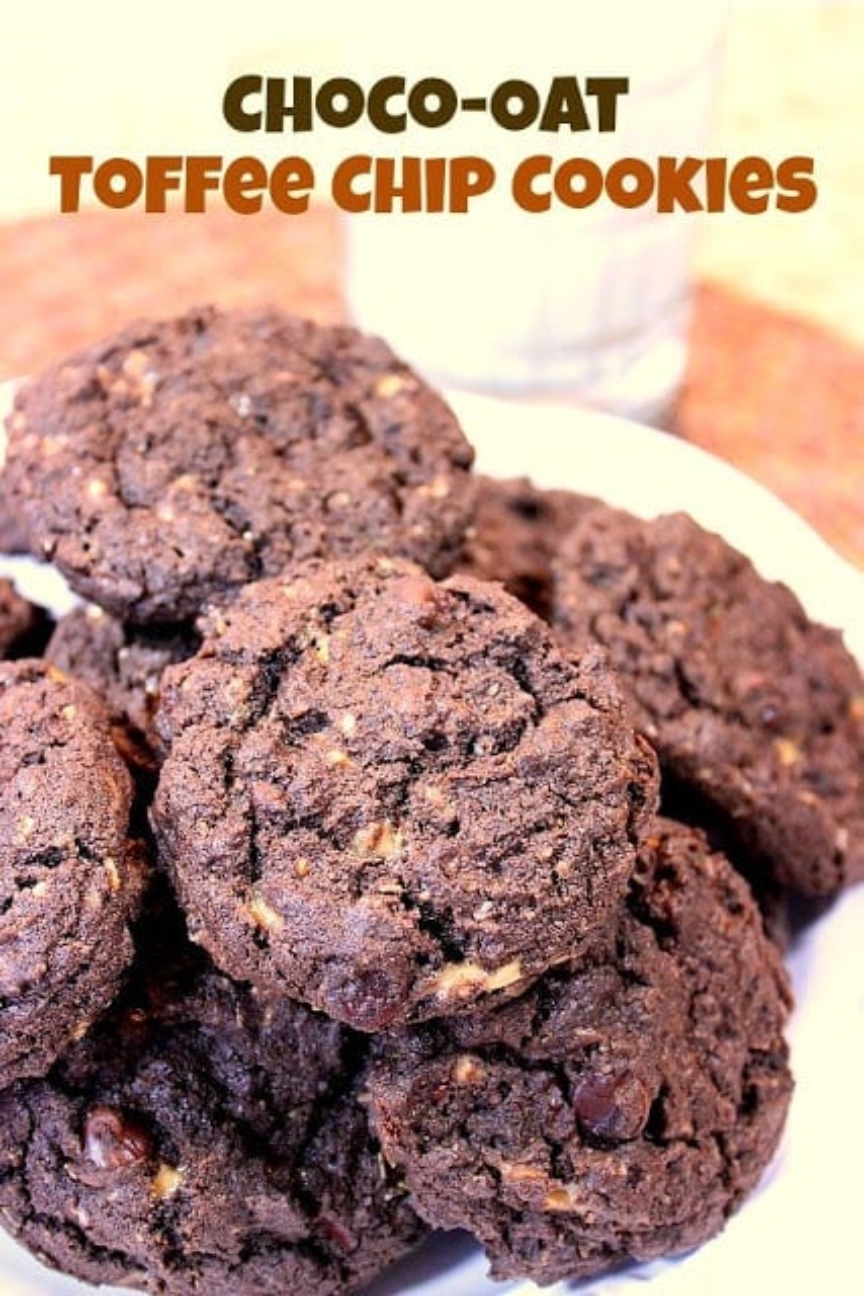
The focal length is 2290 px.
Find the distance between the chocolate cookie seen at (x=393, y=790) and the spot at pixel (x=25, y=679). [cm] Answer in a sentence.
Measured point to point, the chocolate cookie seen at (x=393, y=790) and the spot at pixel (x=25, y=679) are 6.4 centimetres apart.
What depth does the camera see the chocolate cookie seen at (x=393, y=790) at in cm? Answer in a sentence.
The depth of the chocolate cookie seen at (x=393, y=790) is 31.9 centimetres.
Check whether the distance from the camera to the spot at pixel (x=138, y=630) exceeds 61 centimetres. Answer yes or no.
No.
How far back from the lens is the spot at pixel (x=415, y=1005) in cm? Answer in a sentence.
The distance from the camera to the spot at pixel (x=415, y=1005) is 30.9 centimetres.
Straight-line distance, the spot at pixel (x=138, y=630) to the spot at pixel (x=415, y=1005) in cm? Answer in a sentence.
A string stretched from the spot at pixel (x=138, y=630) to the spot at pixel (x=415, y=1005) would measure 9.6 centimetres.
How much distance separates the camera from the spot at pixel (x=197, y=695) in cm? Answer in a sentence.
The spot at pixel (x=197, y=695) lies at roughly 33.3 centimetres from the camera.
